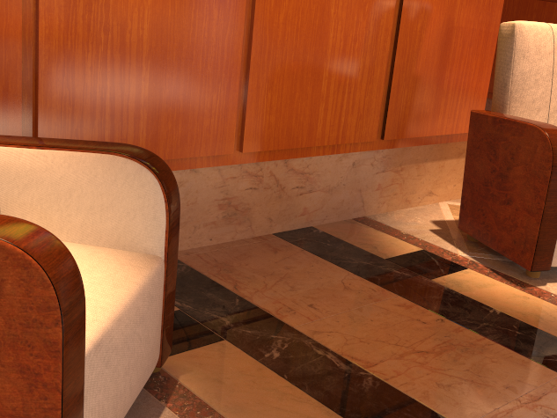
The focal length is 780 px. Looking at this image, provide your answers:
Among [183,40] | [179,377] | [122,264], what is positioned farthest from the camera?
[183,40]

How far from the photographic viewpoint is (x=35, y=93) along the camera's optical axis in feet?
7.92

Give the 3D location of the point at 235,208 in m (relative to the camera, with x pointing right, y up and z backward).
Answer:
(-0.17, 0.00, -3.08)

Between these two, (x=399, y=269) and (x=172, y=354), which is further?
(x=399, y=269)

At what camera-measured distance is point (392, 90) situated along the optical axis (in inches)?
135

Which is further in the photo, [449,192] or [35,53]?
[449,192]

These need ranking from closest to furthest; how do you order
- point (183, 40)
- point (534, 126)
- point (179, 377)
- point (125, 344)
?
point (125, 344) → point (179, 377) → point (183, 40) → point (534, 126)

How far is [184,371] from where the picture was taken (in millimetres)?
2117

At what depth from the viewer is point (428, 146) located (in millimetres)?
3776

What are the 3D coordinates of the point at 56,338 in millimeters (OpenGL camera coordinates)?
(-367, -215, -1329)

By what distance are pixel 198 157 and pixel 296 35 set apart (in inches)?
23.6

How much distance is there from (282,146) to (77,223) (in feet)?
4.24

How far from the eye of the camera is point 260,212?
318 centimetres

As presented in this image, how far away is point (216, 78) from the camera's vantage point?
280cm

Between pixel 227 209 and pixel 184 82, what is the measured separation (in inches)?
22.3

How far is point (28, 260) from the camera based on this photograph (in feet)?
4.25

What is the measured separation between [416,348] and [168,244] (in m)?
0.88

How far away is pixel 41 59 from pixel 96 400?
1.22 m

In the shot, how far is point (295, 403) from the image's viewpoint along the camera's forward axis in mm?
2008

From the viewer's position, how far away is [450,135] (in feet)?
12.6

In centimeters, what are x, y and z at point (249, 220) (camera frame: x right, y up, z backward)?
(-12, -5, -315)

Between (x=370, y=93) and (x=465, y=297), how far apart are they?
1.03 metres

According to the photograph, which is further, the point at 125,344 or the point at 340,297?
the point at 340,297
